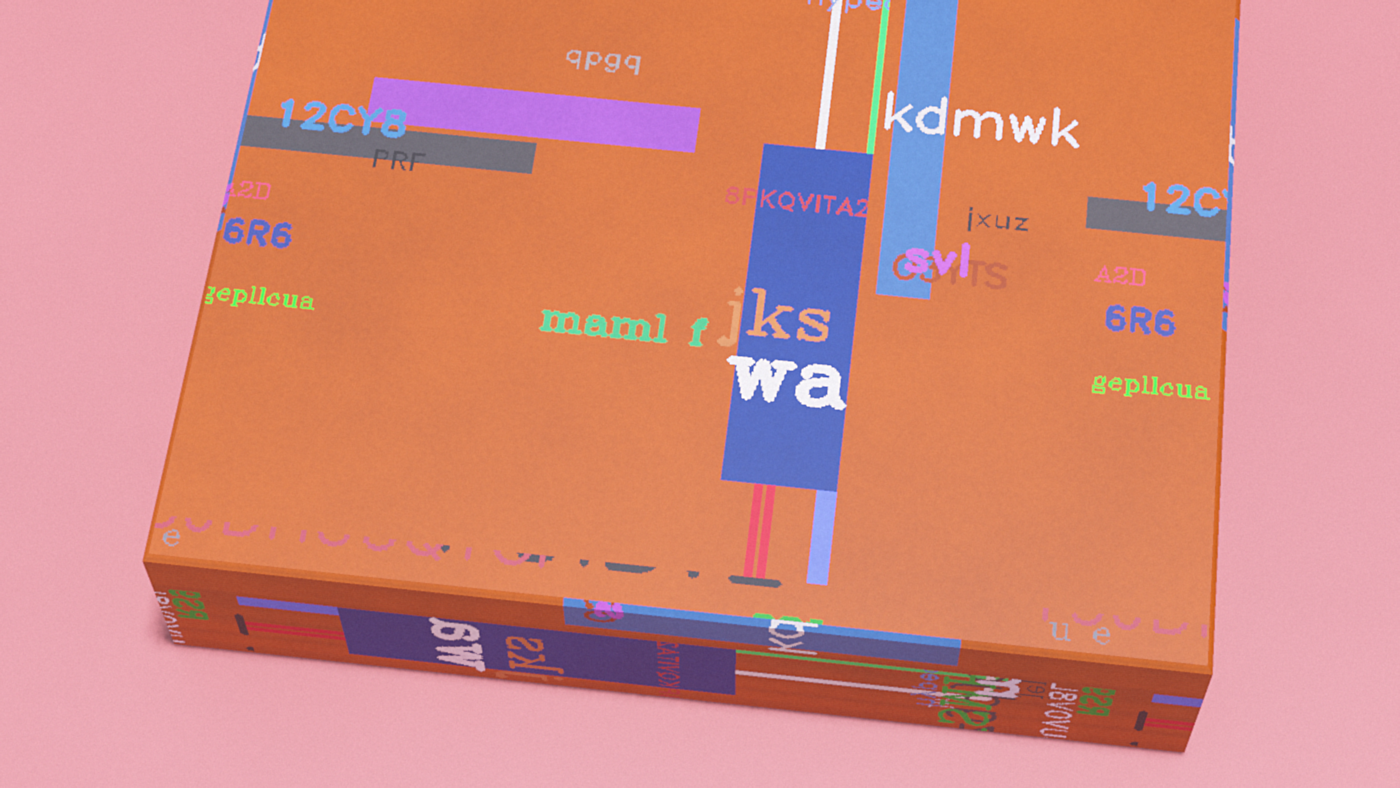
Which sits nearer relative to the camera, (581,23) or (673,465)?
(673,465)

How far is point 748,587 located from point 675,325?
0.039 meters

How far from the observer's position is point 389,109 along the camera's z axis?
0.418 meters

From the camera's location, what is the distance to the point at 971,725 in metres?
0.402

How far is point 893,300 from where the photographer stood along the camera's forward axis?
1.324 feet

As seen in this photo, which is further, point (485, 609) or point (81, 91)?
point (81, 91)

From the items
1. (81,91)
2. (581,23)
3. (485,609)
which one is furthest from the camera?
(81,91)

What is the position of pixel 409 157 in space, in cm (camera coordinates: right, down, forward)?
(-3.9, -3.2, 41.5)

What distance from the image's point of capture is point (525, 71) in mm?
421

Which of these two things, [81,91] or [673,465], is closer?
[673,465]

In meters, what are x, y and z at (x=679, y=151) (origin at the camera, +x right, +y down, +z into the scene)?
(-0.003, -0.033, 0.415)

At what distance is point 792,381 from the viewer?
39.8 centimetres

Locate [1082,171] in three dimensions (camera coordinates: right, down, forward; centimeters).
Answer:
(5.2, -3.0, 41.3)

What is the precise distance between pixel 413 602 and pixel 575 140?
0.229ft

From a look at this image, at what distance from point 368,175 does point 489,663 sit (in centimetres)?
6.8

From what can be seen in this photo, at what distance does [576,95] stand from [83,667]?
0.102 m

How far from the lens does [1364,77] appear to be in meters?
0.453

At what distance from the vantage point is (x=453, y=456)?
0.393m

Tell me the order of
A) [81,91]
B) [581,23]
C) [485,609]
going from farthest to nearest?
1. [81,91]
2. [581,23]
3. [485,609]

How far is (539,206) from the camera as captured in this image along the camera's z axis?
1.348 feet

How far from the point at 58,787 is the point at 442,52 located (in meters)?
0.112

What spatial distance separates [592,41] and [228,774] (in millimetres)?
112

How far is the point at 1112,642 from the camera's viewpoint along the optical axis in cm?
38.0
